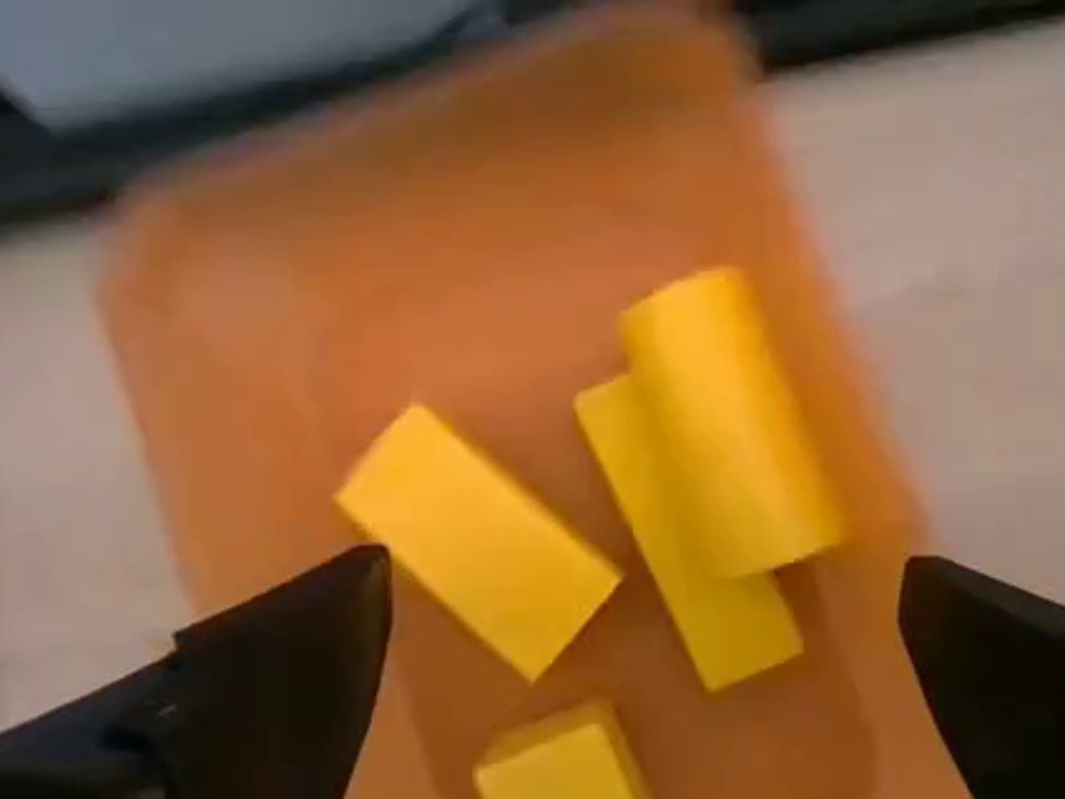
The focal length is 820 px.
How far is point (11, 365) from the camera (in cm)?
21.8
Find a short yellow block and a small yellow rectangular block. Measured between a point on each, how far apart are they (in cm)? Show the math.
Short yellow block: pixel (754, 488), depth ≈ 15.0 cm
Small yellow rectangular block: pixel (558, 780), depth ≈ 16.6 cm
Offset in the image plane ≈ 7.0 cm
Depth offset = 16.6 - 15.0 = 1.6 cm
Straight-line distance = sqrt(offset in the image plane^2 + depth offset^2) = sqrt(7.0^2 + 1.6^2) = 7.2 cm
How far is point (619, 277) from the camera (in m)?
0.20
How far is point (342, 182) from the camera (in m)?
0.21
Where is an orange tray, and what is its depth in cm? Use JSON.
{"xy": [403, 255], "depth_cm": 21.1}
